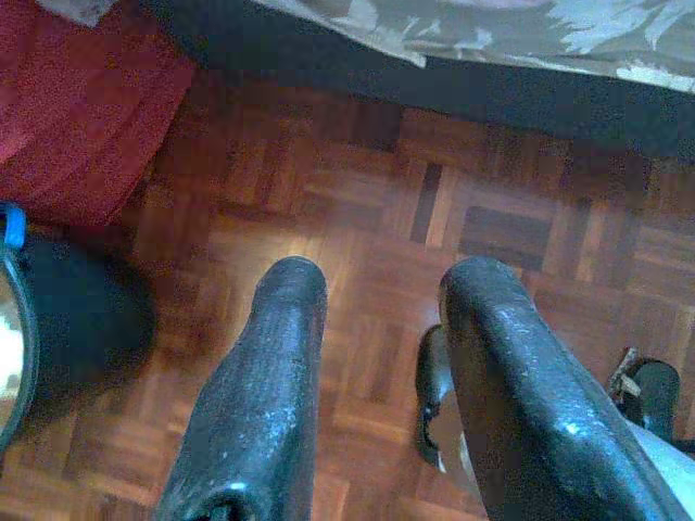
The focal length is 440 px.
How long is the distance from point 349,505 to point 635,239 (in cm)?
57.3

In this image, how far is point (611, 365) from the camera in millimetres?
634

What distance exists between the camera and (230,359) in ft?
0.213

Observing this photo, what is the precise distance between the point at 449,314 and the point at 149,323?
649mm

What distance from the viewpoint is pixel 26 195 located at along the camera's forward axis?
0.479m

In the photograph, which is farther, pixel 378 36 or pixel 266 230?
pixel 266 230

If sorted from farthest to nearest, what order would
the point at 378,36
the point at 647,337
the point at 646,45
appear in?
the point at 647,337 → the point at 378,36 → the point at 646,45

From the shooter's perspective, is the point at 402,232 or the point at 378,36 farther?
the point at 402,232

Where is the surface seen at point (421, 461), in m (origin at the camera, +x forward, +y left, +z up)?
(0.646, -0.103, -0.296)

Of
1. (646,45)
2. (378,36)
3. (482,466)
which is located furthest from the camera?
(378,36)

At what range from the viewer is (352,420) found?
656 mm

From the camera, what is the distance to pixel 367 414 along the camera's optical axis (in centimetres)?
65.5

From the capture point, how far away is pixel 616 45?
37.9 cm

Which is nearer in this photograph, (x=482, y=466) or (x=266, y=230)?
(x=482, y=466)

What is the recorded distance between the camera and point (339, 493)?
653 mm

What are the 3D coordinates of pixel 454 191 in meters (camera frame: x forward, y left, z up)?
(0.663, -0.154, 0.102)

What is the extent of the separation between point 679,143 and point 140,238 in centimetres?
76.8

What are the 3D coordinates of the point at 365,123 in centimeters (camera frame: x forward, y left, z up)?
(67.2, -2.1, 20.7)

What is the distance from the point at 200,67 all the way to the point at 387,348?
521 millimetres

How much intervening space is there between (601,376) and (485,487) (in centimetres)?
66.9

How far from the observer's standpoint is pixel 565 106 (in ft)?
1.739

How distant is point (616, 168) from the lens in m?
0.643

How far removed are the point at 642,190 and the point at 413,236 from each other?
1.111 ft
